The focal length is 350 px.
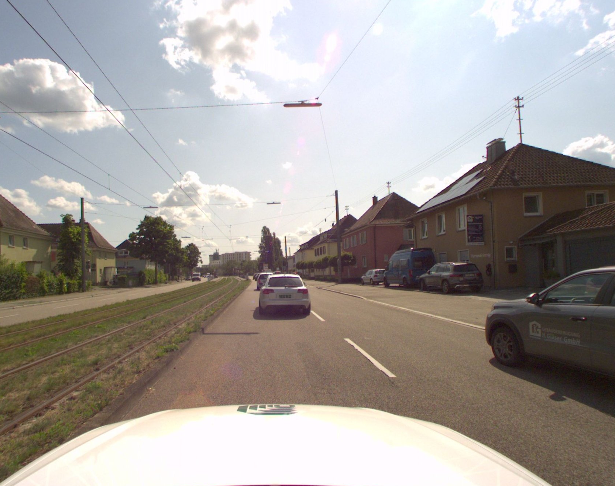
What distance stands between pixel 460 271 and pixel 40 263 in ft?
127

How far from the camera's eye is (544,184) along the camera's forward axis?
21206 mm

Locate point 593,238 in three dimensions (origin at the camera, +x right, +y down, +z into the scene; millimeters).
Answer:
(12008, -111, 16934)

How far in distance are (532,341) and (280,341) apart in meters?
4.45

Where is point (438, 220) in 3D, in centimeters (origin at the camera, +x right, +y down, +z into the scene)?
(948, -152, 2803)

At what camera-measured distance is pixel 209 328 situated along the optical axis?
927cm

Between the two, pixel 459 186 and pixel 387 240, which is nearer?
pixel 459 186

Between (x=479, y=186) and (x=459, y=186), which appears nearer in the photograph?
(x=479, y=186)

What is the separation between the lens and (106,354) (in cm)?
615

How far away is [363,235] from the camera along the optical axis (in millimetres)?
46195

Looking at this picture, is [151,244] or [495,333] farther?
[151,244]

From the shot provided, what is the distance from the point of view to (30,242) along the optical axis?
113 ft

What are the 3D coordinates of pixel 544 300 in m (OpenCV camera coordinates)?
(3.32, 0.84, 5.50)

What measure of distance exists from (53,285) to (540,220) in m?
38.8

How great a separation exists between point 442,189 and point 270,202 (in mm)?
18742

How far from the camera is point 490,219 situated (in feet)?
72.4

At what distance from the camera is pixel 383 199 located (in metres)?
49.2

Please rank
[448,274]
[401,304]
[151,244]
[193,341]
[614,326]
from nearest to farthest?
1. [614,326]
2. [193,341]
3. [401,304]
4. [448,274]
5. [151,244]

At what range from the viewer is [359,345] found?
735cm

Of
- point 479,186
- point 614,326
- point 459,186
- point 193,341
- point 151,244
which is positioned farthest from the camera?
point 151,244

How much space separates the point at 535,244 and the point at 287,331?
57.0 feet

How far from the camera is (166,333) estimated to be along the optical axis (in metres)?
8.53

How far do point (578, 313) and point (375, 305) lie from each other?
36.6ft
